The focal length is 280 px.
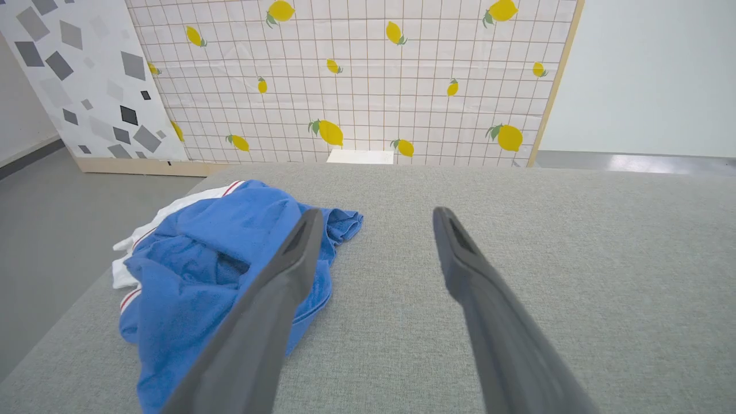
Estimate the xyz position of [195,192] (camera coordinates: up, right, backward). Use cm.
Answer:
(0.5, -26.5, -43.0)

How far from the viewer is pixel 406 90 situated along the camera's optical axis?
841 mm

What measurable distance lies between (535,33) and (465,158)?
39.0 cm

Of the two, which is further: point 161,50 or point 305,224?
point 161,50

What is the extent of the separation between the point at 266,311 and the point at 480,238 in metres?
0.269

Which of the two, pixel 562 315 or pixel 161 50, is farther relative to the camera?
pixel 161 50

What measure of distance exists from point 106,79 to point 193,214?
103.4 centimetres

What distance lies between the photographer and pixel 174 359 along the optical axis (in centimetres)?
18.2

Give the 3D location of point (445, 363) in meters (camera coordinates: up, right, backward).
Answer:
(-0.121, 0.057, -0.199)

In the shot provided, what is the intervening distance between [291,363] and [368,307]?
0.072 m

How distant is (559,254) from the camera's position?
10.69 inches

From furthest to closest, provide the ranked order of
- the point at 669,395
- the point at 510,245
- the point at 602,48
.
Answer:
1. the point at 602,48
2. the point at 510,245
3. the point at 669,395

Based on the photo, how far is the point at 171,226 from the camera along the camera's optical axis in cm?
27.2

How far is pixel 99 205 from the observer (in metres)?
0.997

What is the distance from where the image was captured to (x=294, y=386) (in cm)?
19.3

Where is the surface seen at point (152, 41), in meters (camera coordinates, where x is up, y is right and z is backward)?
(0.465, -0.648, -0.822)

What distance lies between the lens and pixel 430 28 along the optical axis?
29.29 inches

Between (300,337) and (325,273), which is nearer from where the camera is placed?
(300,337)

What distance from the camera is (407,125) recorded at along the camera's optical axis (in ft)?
2.964

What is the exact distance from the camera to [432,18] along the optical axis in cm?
73.2

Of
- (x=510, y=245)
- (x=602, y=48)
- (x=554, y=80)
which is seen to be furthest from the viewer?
(x=602, y=48)

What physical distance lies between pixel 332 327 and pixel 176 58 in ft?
3.248

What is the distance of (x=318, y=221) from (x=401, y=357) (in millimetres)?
154
